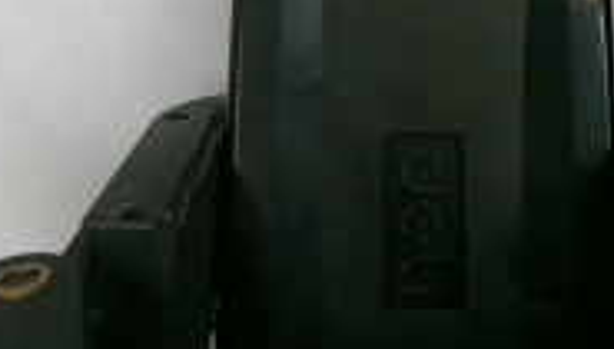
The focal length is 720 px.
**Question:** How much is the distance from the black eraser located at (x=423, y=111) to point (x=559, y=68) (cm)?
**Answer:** Best guess: 1.6 centimetres.

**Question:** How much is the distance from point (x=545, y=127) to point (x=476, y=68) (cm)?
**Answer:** Best guess: 1.0 centimetres.

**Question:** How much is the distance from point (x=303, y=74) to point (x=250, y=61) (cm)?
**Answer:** Best guess: 0.6 centimetres.

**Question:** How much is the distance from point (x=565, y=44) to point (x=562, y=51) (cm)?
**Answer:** Best guess: 0.1 centimetres.

